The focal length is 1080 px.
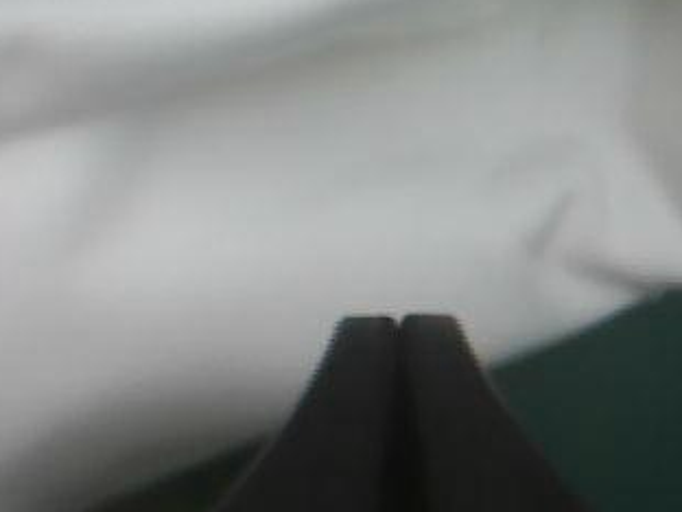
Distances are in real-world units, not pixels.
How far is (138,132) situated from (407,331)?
114 mm

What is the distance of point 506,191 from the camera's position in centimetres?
21.4

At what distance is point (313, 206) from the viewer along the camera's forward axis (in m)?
0.214

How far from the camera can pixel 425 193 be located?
21.5 centimetres

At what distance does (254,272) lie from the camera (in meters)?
0.213

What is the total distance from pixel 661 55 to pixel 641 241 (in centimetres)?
3.8

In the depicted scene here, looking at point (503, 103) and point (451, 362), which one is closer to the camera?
point (451, 362)

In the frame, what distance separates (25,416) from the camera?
0.694ft

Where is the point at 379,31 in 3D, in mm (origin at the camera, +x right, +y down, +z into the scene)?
(7, -44, 209)

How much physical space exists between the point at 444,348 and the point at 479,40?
119mm

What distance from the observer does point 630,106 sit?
21.6 cm

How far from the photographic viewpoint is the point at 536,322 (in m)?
0.218

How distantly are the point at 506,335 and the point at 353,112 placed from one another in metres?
0.054

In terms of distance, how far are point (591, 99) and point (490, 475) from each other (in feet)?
0.472

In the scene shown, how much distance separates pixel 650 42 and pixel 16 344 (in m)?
0.138

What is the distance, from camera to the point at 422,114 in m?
0.216

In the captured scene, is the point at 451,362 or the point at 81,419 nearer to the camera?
the point at 451,362

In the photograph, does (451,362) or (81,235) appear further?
(81,235)

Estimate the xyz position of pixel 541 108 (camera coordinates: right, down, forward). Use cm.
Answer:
(4.1, -3.0, 21.6)

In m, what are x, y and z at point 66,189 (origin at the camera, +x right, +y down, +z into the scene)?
(-0.053, -0.013, 0.211)

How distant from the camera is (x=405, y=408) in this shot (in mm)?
100
